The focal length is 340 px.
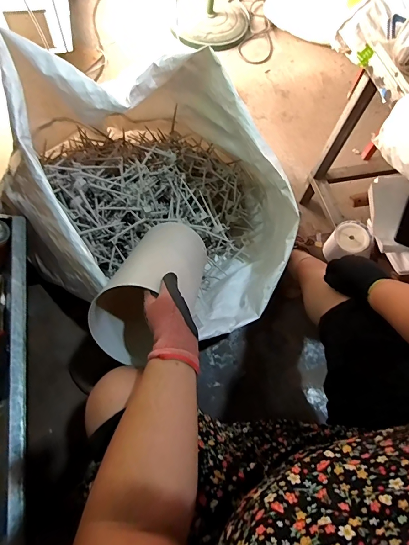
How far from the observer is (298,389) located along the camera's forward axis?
0.904 meters

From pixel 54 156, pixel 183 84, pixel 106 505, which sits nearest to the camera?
pixel 106 505

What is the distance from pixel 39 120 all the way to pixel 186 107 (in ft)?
1.398

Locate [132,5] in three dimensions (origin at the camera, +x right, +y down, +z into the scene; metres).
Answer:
(-0.390, -1.453, 1.724)

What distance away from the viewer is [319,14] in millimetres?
1521

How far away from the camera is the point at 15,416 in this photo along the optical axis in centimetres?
58.1

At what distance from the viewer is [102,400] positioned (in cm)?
45.5

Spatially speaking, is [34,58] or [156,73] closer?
[34,58]

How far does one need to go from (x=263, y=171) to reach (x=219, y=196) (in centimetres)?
28.4

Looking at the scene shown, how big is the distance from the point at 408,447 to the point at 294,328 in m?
0.701

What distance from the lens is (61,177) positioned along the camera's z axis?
33.51 inches

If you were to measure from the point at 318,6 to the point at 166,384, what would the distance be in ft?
6.052

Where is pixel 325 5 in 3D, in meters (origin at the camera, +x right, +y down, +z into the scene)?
(0.555, -1.226, 1.474)

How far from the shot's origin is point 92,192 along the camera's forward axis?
3.003 ft

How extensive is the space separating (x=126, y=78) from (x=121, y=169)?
231 millimetres

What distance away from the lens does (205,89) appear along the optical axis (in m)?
0.813

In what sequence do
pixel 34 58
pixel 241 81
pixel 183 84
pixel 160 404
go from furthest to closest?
1. pixel 241 81
2. pixel 183 84
3. pixel 34 58
4. pixel 160 404

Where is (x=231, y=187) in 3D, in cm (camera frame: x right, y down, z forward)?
(8.1, -25.9, 100.3)

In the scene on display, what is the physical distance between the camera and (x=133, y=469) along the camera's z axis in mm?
351

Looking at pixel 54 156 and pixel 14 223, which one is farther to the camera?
pixel 54 156

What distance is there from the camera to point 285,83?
5.070 ft

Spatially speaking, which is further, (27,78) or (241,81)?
(241,81)

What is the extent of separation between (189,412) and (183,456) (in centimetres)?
4.5
